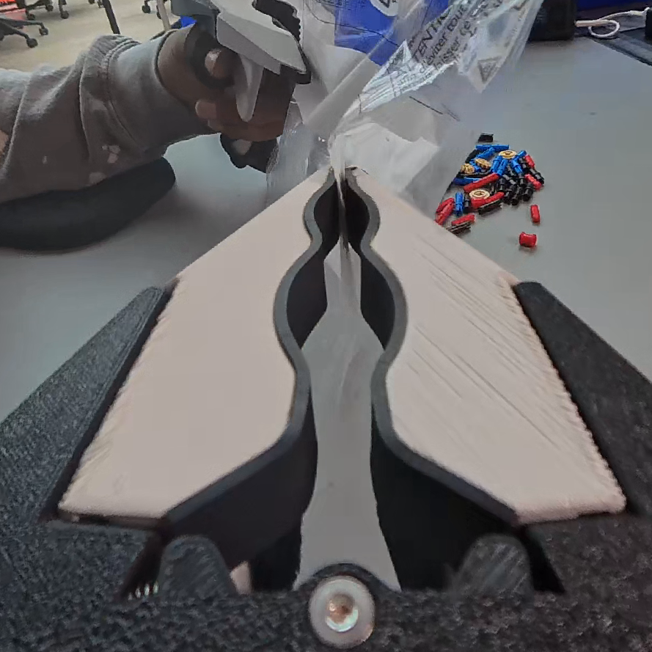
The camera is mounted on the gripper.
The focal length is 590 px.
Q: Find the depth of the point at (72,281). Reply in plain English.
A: The point at (72,281) lies at roughly 37.5 cm from the camera.
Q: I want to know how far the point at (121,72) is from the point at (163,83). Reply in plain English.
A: The point at (121,72) and the point at (163,83) are 3.8 cm apart.
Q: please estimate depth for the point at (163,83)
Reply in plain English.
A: In camera coordinates, the point at (163,83) has a depth of 38.1 cm.
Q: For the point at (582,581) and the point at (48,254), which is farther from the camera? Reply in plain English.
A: Comparing how far the point at (582,581) and the point at (48,254) are from the camera, the farther is the point at (48,254).
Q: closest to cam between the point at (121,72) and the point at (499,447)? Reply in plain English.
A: Measured from the camera, the closer of the point at (121,72) and the point at (499,447) is the point at (499,447).
